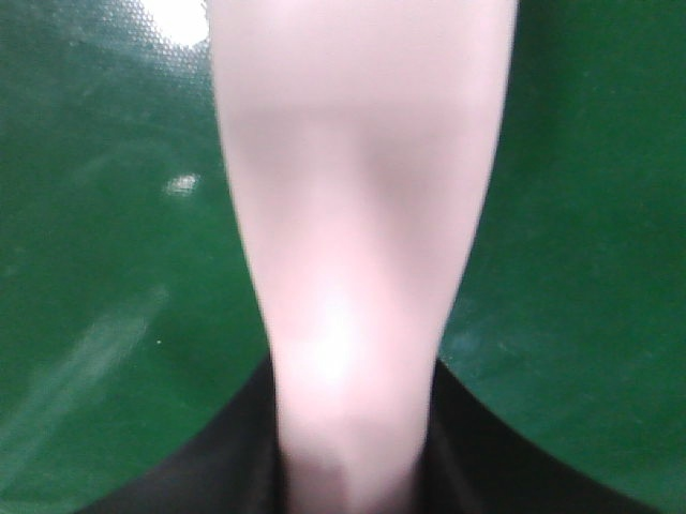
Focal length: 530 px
Measured in 3D, the distance from point (232, 338) to point (100, 84) is 77 mm.
Of point (16, 453) and point (436, 388), the more remote from the camera is point (16, 453).
The straight-line distance between point (605, 165) and point (564, 162) is 10 mm.
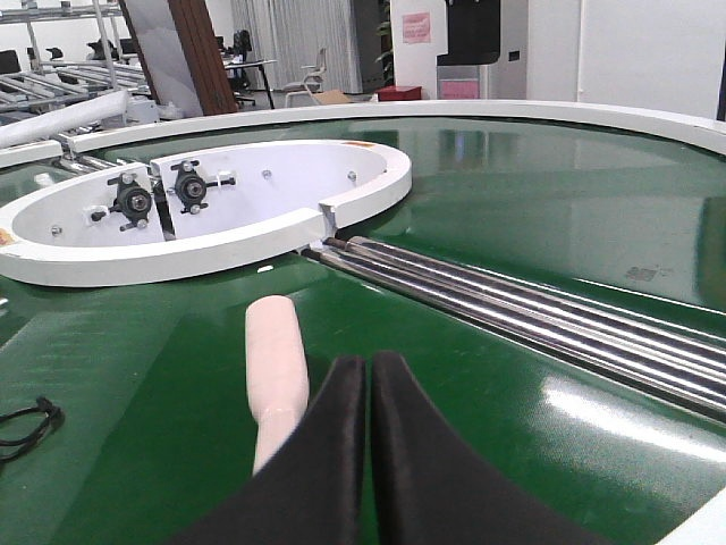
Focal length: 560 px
Measured in 3D, the distance from point (229, 267) to point (106, 242) is 484 mm.
Of point (106, 242) and point (229, 267), the more remote from the camera is point (106, 242).
The straight-line distance between point (110, 296) and point (454, 263) is 375 mm.
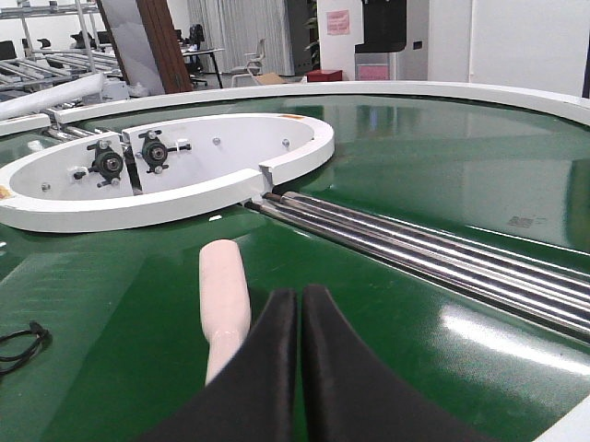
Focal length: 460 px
Measured in 3D, the distance from point (85, 417) to point (87, 88) is 1778 mm.
Of point (502, 174) and point (230, 410), the more remote from the camera is point (502, 174).
The straight-line distance between point (135, 185) and point (420, 89) is 875 mm.
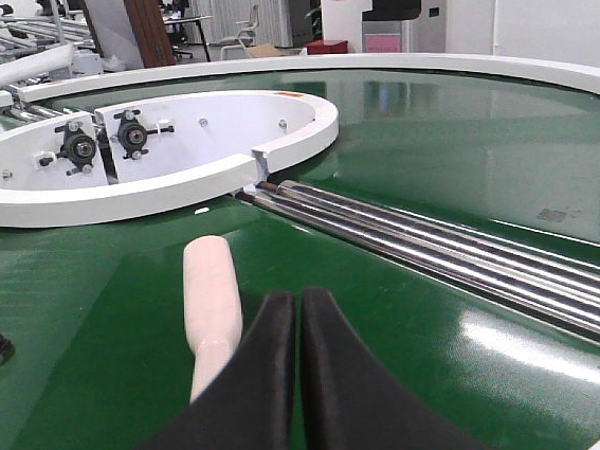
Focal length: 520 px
Measured in 3D, the distance from point (515, 64) to point (49, 239) is 1052 mm.
Of point (65, 119) and point (515, 64), the more remote from the camera is point (515, 64).
The straight-line distance between point (292, 85) and point (65, 119) is 601 mm.
